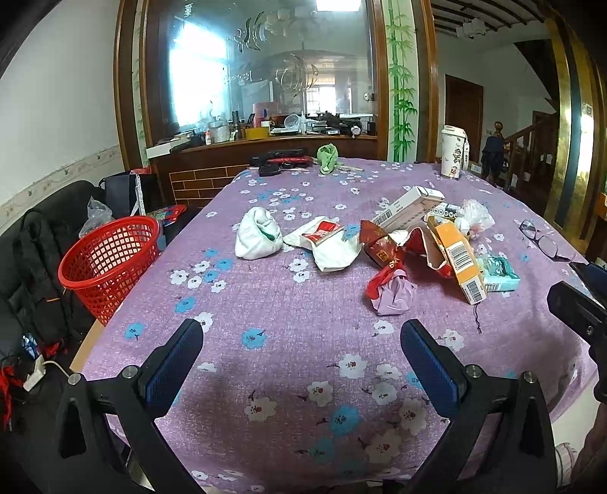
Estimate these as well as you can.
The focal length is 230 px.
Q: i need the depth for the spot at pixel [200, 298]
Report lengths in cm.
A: 23.9
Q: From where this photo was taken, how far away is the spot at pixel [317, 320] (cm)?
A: 21.1
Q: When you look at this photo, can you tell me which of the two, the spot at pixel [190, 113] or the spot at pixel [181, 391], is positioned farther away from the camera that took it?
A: spot at pixel [190, 113]
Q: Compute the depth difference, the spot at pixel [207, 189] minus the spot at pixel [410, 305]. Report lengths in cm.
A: 88.9
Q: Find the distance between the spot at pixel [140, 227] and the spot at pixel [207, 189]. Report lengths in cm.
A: 79.8
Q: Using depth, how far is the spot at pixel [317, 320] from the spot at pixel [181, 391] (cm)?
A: 13.7
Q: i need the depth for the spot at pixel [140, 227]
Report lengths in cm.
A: 36.4
